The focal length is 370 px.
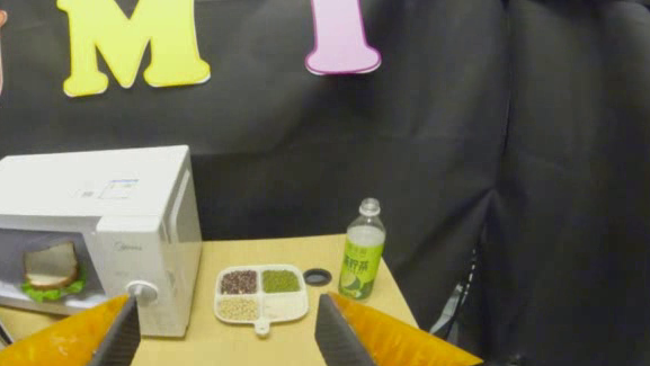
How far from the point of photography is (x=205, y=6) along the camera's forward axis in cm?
67.8

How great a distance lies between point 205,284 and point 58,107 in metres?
0.59

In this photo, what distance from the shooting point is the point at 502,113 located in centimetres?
85.0

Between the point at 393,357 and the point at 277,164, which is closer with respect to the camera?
the point at 393,357

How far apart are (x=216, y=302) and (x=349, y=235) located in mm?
257

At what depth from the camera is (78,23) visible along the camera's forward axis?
0.61 m

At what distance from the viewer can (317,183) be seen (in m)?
0.88

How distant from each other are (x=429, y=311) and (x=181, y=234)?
0.98 m

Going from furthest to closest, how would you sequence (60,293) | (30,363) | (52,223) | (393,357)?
(60,293) → (52,223) → (393,357) → (30,363)

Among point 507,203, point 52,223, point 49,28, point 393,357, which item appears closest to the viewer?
point 393,357

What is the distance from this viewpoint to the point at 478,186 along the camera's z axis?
93.8 cm

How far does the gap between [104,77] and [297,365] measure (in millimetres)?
777

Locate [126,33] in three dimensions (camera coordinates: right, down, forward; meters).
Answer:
(-0.425, -0.387, 0.657)

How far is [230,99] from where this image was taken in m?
0.76

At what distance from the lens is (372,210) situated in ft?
1.74

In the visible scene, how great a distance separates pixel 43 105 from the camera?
0.66 m

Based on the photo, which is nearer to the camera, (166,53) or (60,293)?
(60,293)

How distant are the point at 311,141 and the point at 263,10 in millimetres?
353

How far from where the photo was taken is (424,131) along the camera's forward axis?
85.6 centimetres

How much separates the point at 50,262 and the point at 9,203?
0.17 metres

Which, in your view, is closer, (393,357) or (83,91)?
(393,357)

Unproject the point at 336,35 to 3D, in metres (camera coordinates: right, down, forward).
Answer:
(0.042, -0.362, 0.741)

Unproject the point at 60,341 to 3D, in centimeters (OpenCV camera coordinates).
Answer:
(-8.1, 6.3, 8.5)
